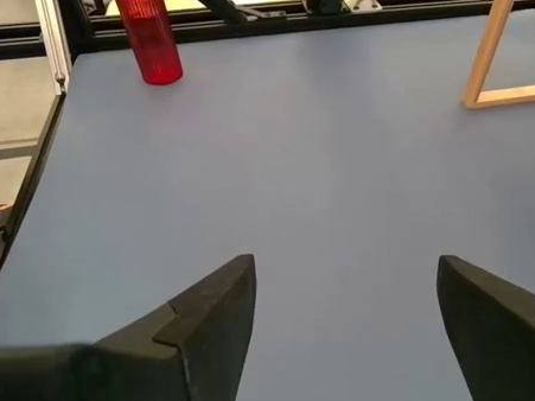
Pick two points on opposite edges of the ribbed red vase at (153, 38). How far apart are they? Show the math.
Physical size ~ 5.0 cm
Edges: (131, 46), (171, 32)
Size in the image = sqrt((171 - 131)**2 + (46 - 32)**2) = 42 px
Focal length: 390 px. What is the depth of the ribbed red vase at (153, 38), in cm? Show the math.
Depth = focal length * physical size / size in the image = 390 * 5.0 / 42 = 46.4 cm
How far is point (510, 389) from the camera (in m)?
0.074
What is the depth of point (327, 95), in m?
0.477
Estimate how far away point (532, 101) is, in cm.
47.5
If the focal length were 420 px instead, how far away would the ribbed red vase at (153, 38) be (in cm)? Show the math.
Depth = focal length * physical size / size in the image = 420 * 5.0 / 42 = 50.0 cm
